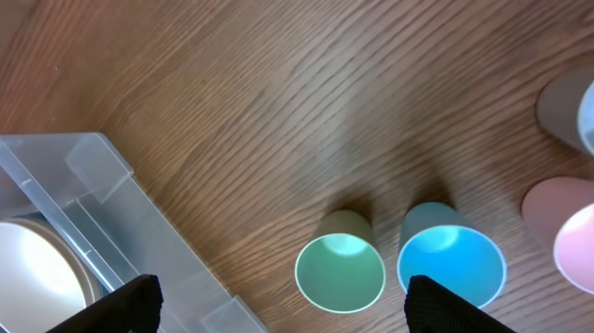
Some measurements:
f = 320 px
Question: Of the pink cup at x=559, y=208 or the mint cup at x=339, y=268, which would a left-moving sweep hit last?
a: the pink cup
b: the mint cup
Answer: b: the mint cup

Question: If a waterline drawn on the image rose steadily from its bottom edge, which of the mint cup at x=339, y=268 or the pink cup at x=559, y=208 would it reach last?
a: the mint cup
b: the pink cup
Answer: b: the pink cup

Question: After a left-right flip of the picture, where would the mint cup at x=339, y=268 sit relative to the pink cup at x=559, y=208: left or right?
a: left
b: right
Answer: b: right

